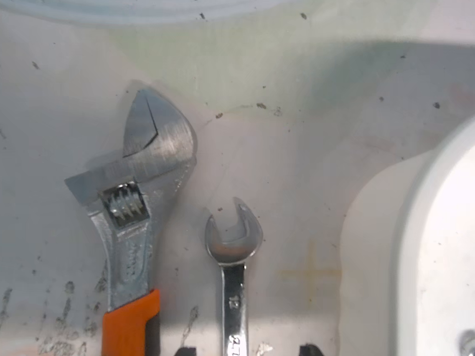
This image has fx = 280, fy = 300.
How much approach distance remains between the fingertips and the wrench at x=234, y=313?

Roughly 3.1 cm

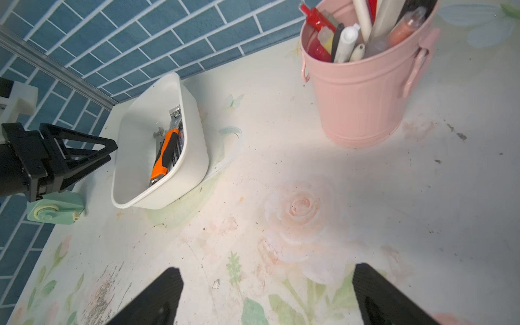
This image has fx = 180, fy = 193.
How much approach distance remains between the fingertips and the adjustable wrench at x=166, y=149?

Roughly 25.4 cm

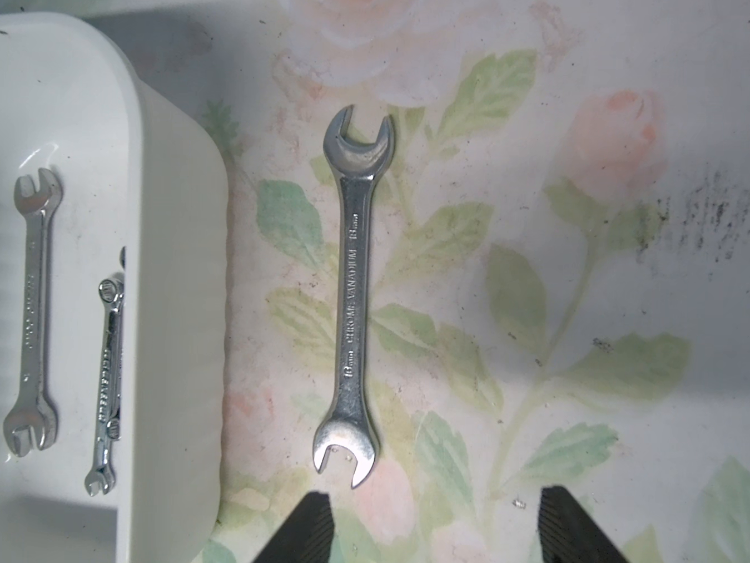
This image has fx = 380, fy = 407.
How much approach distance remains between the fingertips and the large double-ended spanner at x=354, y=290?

Roughly 10.4 cm

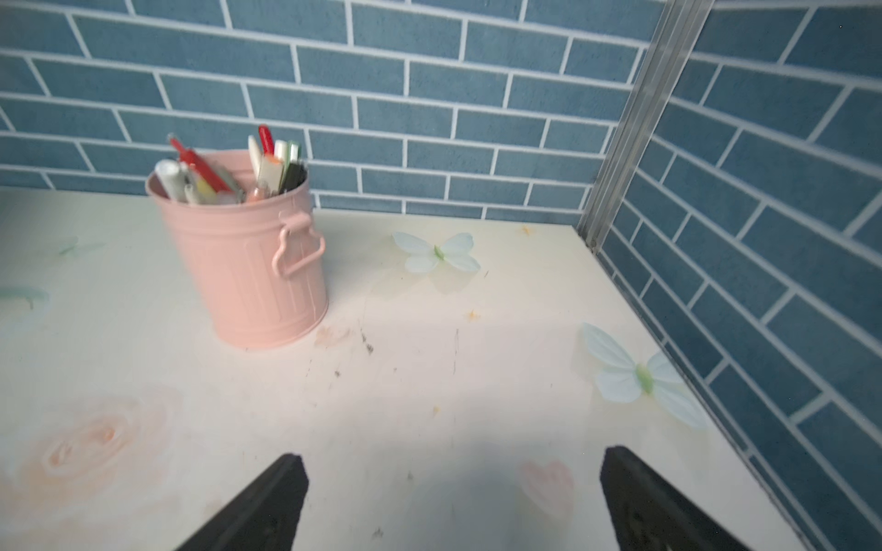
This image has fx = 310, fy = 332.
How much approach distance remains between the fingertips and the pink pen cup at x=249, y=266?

Roughly 12.7 cm

